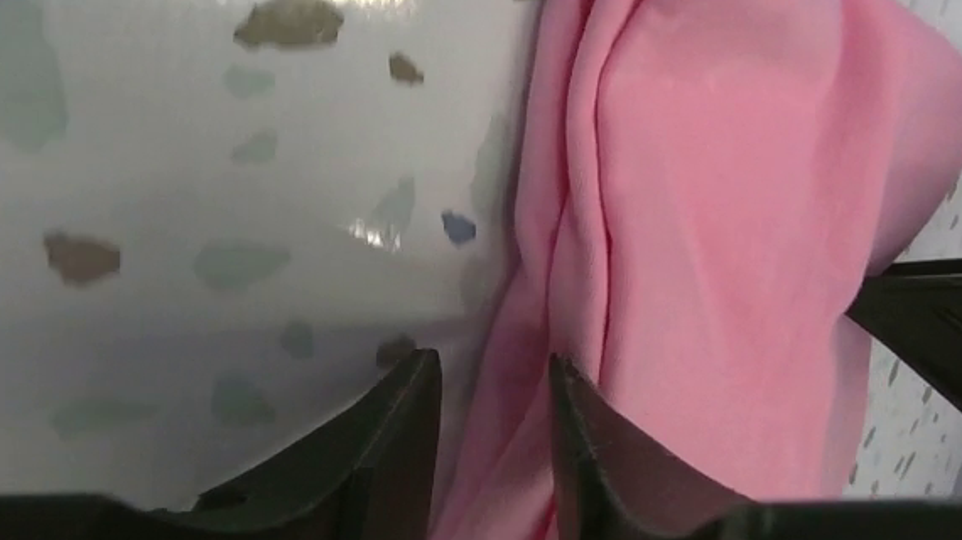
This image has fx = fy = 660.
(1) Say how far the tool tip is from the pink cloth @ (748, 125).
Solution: about 9.1 centimetres
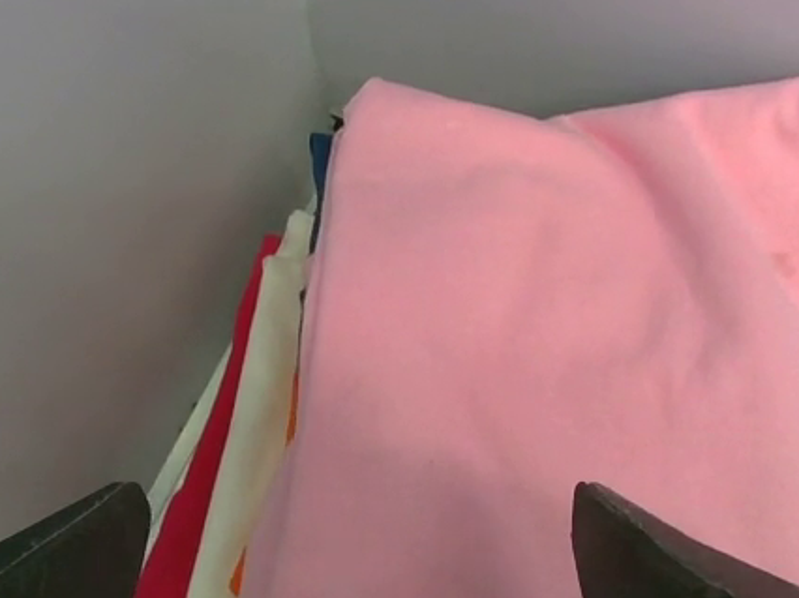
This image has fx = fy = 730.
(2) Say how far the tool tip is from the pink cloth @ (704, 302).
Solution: about 13.6 centimetres
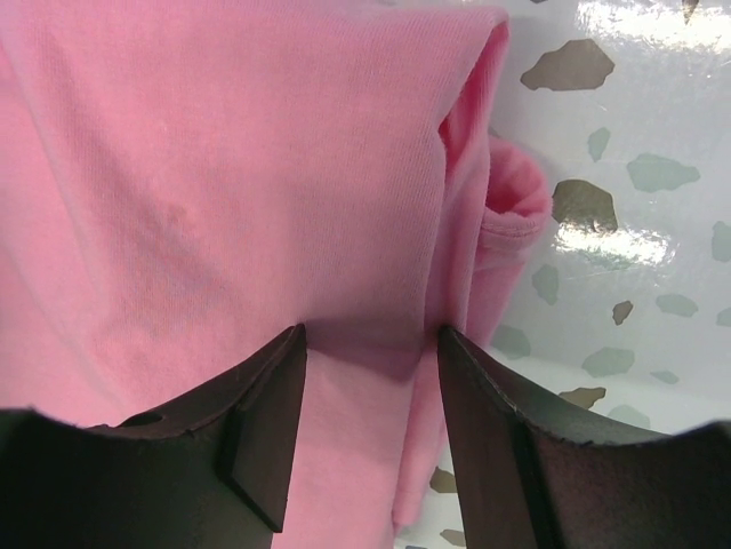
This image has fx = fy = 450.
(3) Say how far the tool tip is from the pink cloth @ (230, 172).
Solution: about 6.7 centimetres
